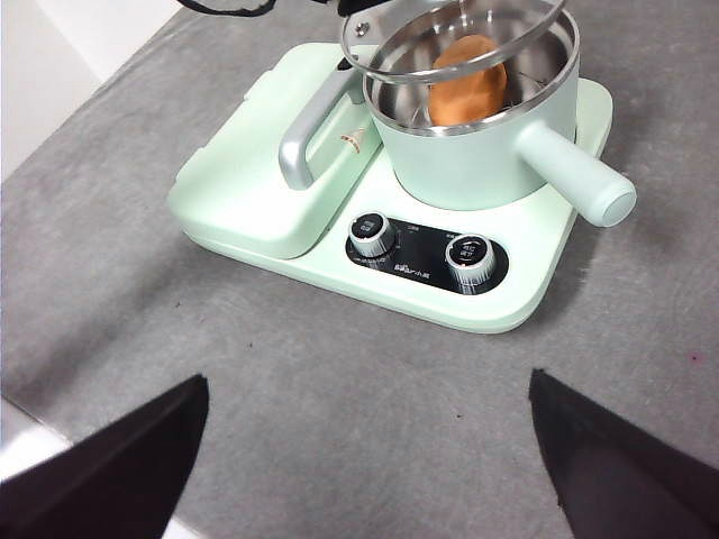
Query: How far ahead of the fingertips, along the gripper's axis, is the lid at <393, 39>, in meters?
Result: 0.329 m
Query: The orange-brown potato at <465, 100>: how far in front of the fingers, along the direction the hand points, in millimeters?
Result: 277 mm
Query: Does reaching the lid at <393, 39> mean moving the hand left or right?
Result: Right
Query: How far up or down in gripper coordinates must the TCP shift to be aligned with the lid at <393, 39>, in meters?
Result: Up 0.095 m
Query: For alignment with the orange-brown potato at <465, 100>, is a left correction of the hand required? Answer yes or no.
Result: No
